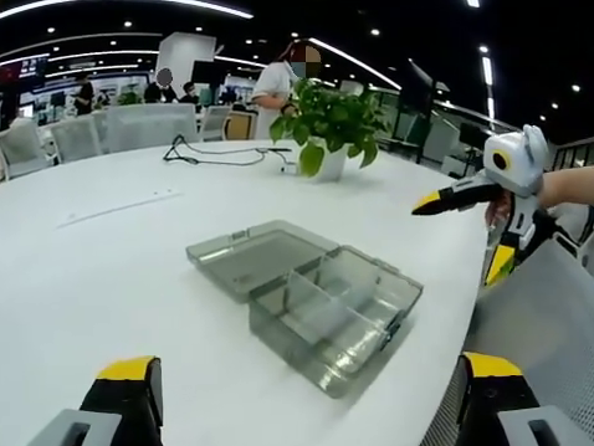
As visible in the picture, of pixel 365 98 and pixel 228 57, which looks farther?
pixel 228 57

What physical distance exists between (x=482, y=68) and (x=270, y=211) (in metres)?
5.16

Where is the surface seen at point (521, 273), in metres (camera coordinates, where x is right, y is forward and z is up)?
(0.318, 0.266, -0.065)

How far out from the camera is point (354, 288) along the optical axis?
0.32 metres

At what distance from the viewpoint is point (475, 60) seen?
10.292 feet

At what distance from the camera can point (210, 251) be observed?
0.30 m

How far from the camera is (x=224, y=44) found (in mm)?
4701

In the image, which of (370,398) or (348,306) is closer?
(370,398)

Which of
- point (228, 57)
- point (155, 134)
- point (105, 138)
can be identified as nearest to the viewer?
point (105, 138)

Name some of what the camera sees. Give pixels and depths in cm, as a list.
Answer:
- box (318,295): 23.4 cm

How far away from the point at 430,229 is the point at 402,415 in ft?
1.61

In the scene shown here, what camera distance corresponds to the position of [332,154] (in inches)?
28.98

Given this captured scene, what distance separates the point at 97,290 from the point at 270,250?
22.5 cm

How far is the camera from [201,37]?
14.315 feet

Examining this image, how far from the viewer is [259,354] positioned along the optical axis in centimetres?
21.2

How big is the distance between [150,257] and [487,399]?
14.41 inches

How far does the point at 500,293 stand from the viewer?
0.954 feet

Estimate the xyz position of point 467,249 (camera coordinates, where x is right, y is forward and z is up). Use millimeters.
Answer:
(390, 507, -53)
